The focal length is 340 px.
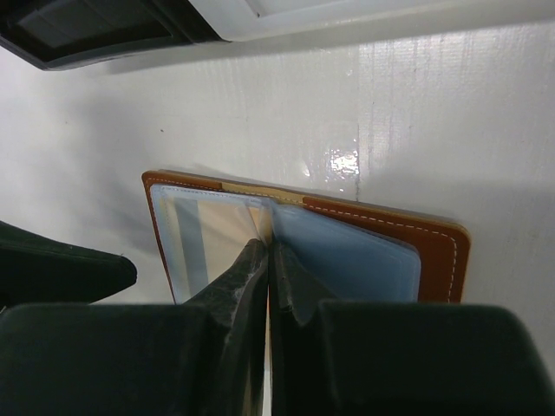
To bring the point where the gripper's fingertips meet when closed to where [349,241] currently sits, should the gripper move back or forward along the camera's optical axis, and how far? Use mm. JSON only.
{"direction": "back", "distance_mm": 28}

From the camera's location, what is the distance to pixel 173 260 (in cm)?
18.8

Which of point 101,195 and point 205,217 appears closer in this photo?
point 205,217

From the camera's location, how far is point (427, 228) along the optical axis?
0.108 metres

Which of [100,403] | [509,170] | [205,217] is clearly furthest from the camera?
[205,217]

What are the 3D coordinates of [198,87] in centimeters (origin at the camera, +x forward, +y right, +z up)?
(15.1, -3.4, 5.3)

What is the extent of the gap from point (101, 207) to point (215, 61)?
0.537ft

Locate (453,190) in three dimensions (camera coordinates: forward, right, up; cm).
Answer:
(10.3, 5.4, 0.5)

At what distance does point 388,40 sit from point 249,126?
6.3 cm

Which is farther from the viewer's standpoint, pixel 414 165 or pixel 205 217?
pixel 205 217

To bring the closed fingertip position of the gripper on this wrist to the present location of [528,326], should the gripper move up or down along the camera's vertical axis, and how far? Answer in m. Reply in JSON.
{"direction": "down", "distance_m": 0.018}

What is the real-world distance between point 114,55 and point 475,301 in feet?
0.510

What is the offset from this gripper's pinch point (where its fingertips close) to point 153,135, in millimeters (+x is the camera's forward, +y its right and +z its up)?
(33, -63, 56)

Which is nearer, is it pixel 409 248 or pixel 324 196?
pixel 409 248

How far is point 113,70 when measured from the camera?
0.184m

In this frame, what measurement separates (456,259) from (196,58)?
0.127 m

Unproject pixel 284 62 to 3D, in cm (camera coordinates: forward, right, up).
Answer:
(12.2, 0.3, 5.1)

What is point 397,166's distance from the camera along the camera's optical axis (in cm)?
11.1

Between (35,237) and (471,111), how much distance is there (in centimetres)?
19.9

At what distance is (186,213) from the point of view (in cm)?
16.9

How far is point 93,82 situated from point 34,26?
0.068 meters

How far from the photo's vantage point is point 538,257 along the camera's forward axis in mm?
96

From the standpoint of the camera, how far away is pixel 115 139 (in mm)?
207

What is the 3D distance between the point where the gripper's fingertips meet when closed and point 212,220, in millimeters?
32

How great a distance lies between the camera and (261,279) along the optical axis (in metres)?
0.096

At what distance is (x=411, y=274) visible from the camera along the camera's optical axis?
0.366ft

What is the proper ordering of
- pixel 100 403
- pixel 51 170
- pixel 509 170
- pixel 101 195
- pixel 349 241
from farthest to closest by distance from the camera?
1. pixel 51 170
2. pixel 101 195
3. pixel 349 241
4. pixel 509 170
5. pixel 100 403
